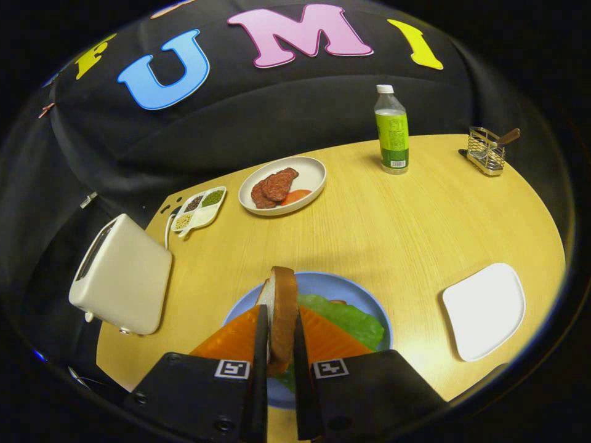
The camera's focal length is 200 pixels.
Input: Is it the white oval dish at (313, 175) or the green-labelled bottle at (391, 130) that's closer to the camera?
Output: the green-labelled bottle
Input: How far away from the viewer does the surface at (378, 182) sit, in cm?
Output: 38.3 cm
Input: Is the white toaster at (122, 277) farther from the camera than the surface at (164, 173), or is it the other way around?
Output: the surface at (164, 173)
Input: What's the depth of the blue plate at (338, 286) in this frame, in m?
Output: 0.228 m
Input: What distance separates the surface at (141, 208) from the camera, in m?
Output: 0.760 m
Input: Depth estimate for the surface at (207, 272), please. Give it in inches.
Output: 13.1 in
